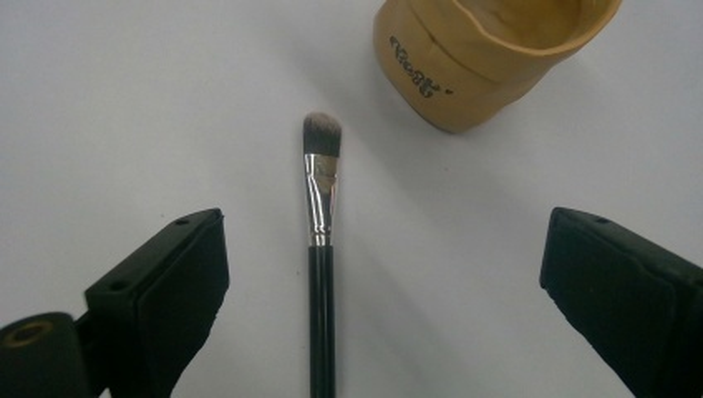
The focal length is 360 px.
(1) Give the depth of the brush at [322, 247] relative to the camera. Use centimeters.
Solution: ~17.6 centimeters
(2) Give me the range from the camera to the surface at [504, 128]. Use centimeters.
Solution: ~19.8 centimeters
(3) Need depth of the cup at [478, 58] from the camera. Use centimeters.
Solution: ~13.0 centimeters
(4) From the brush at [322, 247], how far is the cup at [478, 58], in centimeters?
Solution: ~10.6 centimeters
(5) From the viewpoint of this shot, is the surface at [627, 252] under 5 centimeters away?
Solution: no
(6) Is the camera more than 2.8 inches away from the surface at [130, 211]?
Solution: yes
